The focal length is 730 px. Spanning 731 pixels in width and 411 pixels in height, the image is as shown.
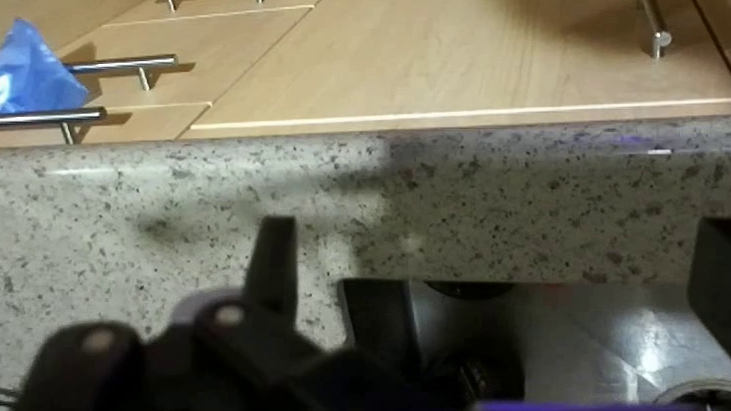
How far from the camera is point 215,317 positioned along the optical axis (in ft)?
0.376

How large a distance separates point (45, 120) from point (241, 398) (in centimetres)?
53.0

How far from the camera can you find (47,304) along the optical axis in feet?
1.826

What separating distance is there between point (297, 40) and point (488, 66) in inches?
9.62

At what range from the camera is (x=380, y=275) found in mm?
471

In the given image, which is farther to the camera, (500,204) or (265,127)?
(265,127)

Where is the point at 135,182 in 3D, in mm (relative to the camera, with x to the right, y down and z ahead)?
(-151, -16, 477)

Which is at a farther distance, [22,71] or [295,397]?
[22,71]

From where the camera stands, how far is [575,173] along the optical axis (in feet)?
1.316

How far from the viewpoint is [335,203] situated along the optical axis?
449mm

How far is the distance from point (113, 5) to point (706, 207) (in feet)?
2.719

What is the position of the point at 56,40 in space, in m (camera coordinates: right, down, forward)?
(-0.372, -0.199, 0.866)

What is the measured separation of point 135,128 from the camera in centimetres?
57.6

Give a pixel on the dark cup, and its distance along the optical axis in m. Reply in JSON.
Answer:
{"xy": [478, 376], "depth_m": 0.603}

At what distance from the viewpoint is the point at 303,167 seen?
17.41 inches

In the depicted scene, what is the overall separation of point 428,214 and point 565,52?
9.64 inches

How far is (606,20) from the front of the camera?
66.1 cm

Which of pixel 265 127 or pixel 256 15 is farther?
pixel 256 15
